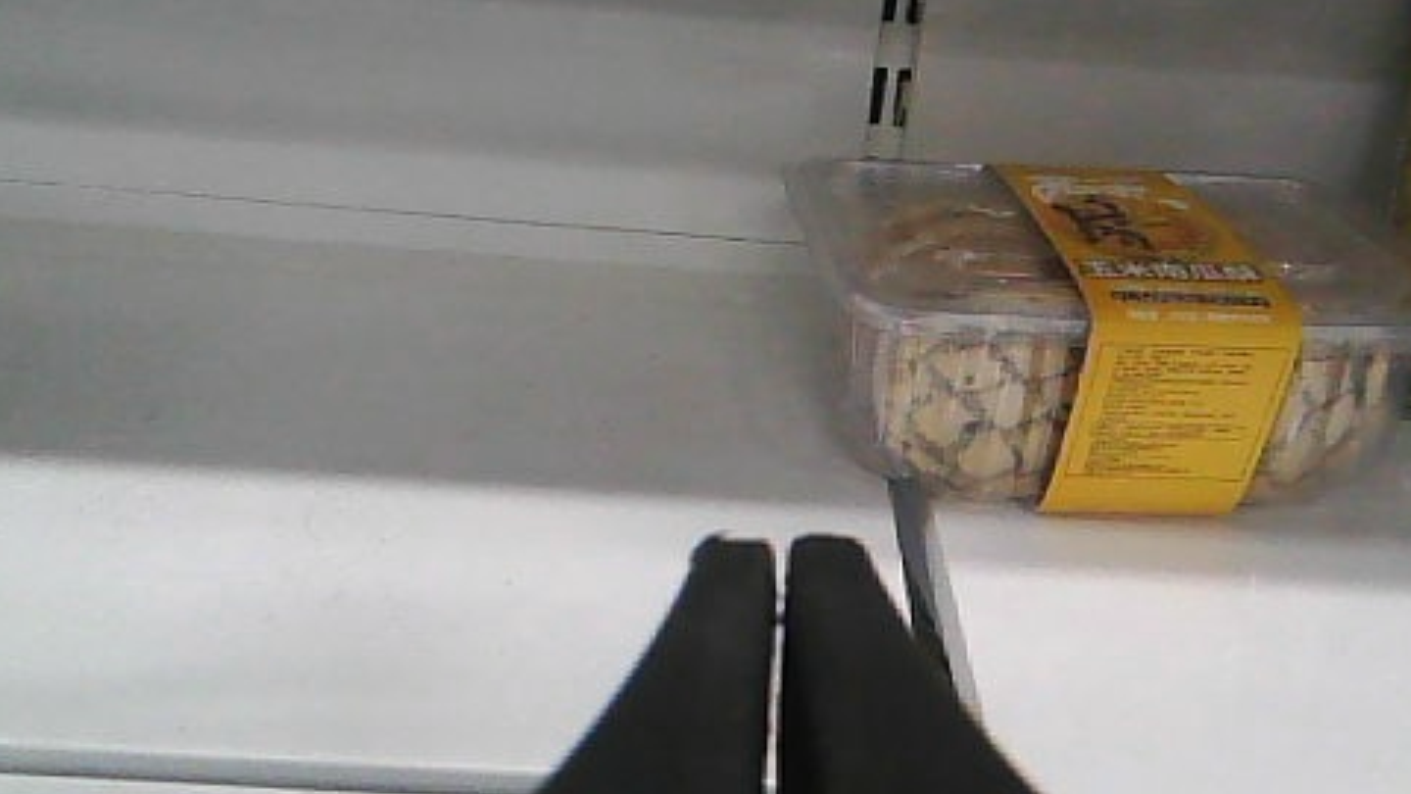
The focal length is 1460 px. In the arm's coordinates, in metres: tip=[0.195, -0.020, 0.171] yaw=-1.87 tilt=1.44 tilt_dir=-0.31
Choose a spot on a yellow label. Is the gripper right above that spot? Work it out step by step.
Yellow label: at (1124, 330)
Spot straight below the gripper: below the image
Offset right in the image ≈ 0.127 m
Offset up in the image ≈ 0.322 m
Image right, in the arm's axes = (cos(yaw), sin(yaw)) = (cos(-1.87), sin(-1.87)) = (-0.295, -0.956)
Image up, in the arm's axes = (-sin(yaw), cos(yaw)) = (0.956, -0.295)
Move = offset right × image right + offset up × image up = 0.127 × (-0.295, -0.956) + 0.322 × (0.956, -0.295) = (0.270, -0.216) m
Goal = tip + move = (0.195, -0.020) + (0.270, -0.216) = (0.465, -0.236) m
Distance to move = √(0.270² + (-0.216)²) = 0.346 m
Lined up (within 0.02 m)? 0.346 ≥ 0.02, so no
